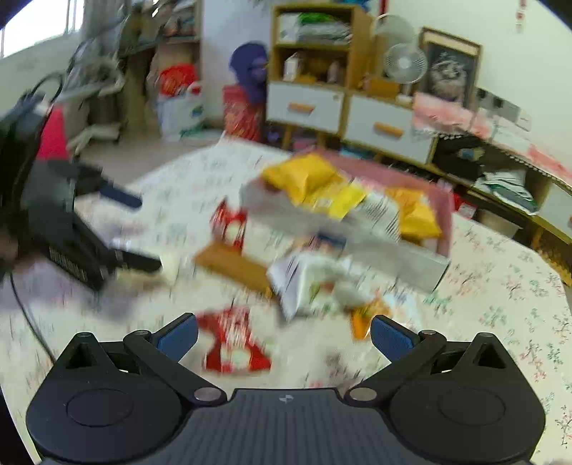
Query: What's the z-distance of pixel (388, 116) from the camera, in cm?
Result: Around 89.9 cm.
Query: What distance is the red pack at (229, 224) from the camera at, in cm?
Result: Around 28.2 cm.
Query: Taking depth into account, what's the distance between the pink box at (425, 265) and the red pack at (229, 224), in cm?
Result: Around 20.9 cm.
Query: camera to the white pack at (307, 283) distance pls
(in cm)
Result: Around 20.7 cm.
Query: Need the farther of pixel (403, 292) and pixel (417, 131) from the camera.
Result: Pixel (417, 131).
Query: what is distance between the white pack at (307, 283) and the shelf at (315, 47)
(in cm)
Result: Around 111.0 cm.
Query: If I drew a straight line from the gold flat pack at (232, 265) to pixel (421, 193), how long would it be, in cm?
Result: Around 27.4 cm.
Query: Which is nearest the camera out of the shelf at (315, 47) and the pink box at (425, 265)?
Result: The pink box.
